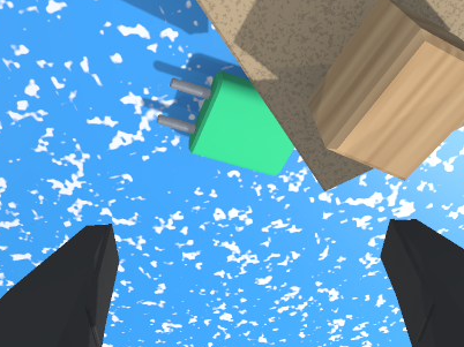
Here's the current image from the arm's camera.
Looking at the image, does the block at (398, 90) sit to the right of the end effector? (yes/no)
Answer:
yes
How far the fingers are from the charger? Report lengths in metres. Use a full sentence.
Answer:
Measured at the fingertips, my distance to the charger is 0.061 meters.
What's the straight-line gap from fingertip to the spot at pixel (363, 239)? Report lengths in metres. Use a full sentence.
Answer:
Right now, the spot at pixel (363, 239) is 0.138 meters from the gripper tips.
